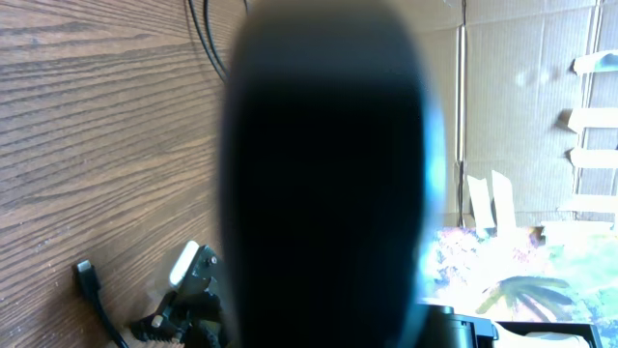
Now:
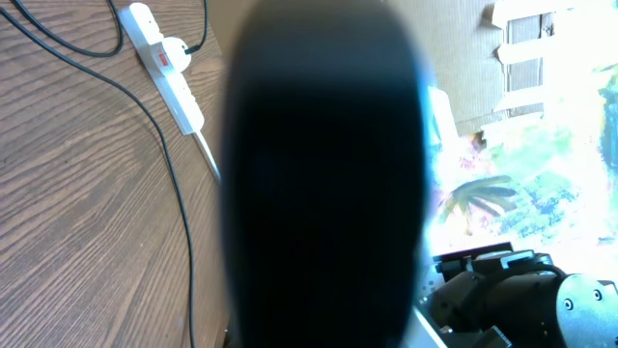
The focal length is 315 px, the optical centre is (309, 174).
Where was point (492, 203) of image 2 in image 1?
[544, 307]
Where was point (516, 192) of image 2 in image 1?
[572, 302]
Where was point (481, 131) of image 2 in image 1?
[541, 227]
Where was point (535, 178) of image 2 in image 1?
[597, 292]
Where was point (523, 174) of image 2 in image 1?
[584, 284]
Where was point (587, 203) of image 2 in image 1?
out of view
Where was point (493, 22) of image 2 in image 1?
[569, 126]
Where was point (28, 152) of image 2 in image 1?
[189, 135]
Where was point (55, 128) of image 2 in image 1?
[206, 124]
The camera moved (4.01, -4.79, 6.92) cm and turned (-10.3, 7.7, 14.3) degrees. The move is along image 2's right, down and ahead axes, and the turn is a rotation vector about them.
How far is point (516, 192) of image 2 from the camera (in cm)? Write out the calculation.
In image 1: (572, 302)
Lens distortion: small
With the camera's turn undone = (572, 302) rotated by (10.3, -7.7, -14.3) degrees = (513, 178)
Disparity in y = 178 − 192 = -14 px
Pixels from centre = 178 − 174 = 4 px
Depth = (focal length × move down − pixels from centre × move ahead) / disparity = (315 × (-4.79) − 4 × 6.92) / (-14) = (-1508.85 − 27.68) / (-14) = -1536.53 / (-14) = 109.8 cm
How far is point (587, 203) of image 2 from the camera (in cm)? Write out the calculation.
In image 1: out of view, so can't triangulate
Depth by eye ≈ 109.6 cm
